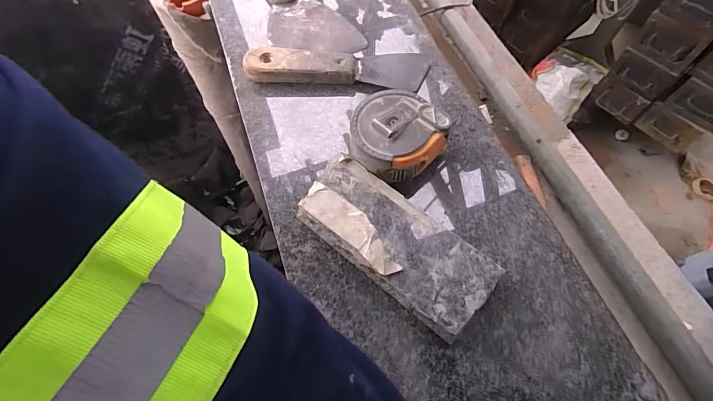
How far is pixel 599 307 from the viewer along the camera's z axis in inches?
9.90

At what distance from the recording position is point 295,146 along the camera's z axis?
1.029ft

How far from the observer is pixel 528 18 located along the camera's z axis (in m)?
1.669

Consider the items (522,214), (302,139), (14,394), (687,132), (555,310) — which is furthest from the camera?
(687,132)

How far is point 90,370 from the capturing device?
0.309 ft

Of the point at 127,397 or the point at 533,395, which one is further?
the point at 533,395

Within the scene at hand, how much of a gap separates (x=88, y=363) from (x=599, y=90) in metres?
2.052

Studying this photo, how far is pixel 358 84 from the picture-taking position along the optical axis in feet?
1.109

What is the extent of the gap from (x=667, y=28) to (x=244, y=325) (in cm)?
185.1

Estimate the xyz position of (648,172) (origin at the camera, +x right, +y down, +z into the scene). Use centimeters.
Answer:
(141.3, -13.5, 175.4)

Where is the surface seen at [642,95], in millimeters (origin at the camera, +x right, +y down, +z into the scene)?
(1223, -447, 1549)

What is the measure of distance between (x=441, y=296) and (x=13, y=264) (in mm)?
209

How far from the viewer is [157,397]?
10.0 cm

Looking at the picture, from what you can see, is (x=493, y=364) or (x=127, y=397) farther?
(x=493, y=364)

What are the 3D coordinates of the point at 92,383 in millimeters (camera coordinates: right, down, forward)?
(-68, 47, 94)

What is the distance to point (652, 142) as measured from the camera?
5.696 feet

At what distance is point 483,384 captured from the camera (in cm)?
23.1

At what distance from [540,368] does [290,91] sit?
0.299m

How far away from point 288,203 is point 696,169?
2.197 metres

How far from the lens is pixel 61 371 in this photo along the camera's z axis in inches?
3.61

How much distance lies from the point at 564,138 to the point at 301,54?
71.1 centimetres

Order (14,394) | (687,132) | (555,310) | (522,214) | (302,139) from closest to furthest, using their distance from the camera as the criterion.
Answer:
(14,394)
(555,310)
(522,214)
(302,139)
(687,132)
